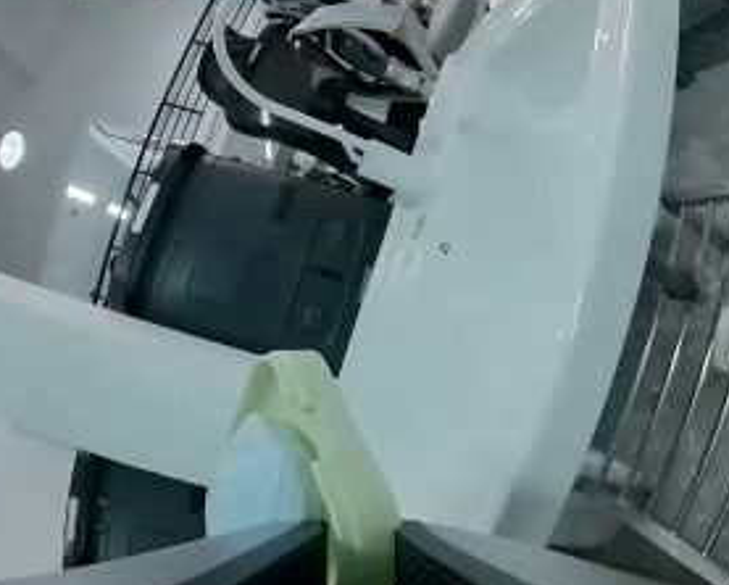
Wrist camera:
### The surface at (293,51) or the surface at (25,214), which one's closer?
The surface at (293,51)

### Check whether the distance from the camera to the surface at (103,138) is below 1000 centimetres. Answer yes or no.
Yes

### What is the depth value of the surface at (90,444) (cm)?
56.9 centimetres

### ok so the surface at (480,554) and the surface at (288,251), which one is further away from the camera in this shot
The surface at (288,251)

